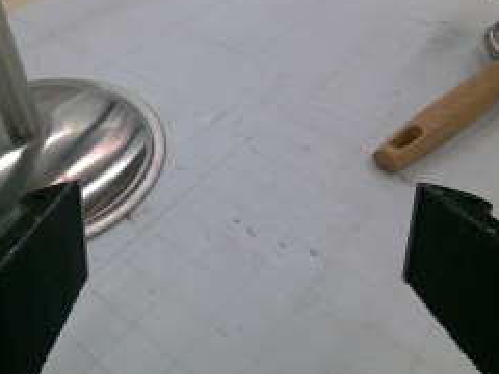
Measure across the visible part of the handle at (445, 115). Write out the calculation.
Actual span ≈ 2.0 cm
Endpoints: (436, 102), (457, 131)
Apparent span = √((457 − 436)² + (131 − 102)²) = 36 px
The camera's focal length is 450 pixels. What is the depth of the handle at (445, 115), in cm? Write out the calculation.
Depth = focal length × actual span / apparent span = 450 × 2.0 / 36 = 25.0 cm
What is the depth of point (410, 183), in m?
0.241
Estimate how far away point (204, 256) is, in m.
0.208
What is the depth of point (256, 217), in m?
0.225
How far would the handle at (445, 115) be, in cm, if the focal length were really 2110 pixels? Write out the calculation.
Depth = focal length × actual span / apparent span = 2110 × 2.0 / 36 = 117.2 cm
